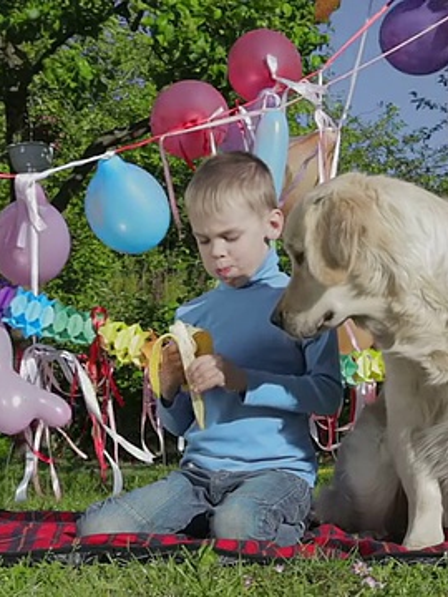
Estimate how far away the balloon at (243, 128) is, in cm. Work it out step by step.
Edge pixels: (262, 96), (249, 151)
Real span ≈ 23.6 cm
Apparent span = √((262 − 249)² + (151 − 96)²) = 57 px
Focal length ≈ 1140 px
Depth = focal length × real span / apparent span = 1140 × 23.6 / 57 = 472.0 cm
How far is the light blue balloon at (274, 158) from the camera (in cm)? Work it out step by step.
Edge pixels: (284, 109), (275, 194)
Real span ≈ 34.1 cm
Apparent span = √((284 − 275)² + (194 − 109)²) = 85 px
Depth = focal length × real span / apparent span = 1140 × 34.1 / 85 = 457.3 cm
